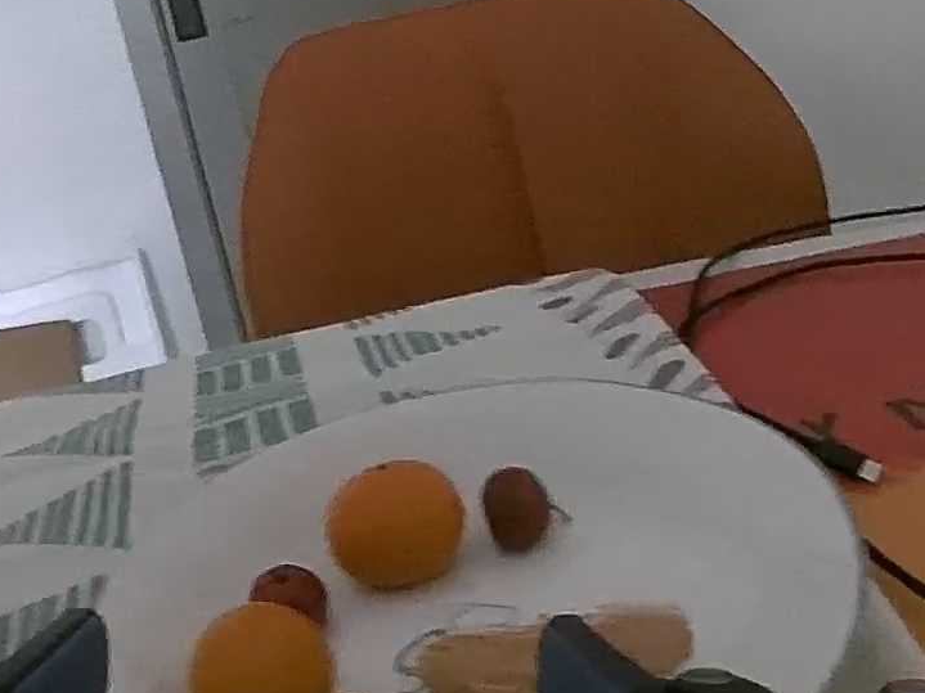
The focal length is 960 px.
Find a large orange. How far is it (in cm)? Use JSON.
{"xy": [393, 521], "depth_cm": 28.6}
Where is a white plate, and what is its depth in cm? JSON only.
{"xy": [692, 509], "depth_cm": 26.9}
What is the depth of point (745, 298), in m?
0.463
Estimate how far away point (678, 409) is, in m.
0.291
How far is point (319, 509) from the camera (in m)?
0.315
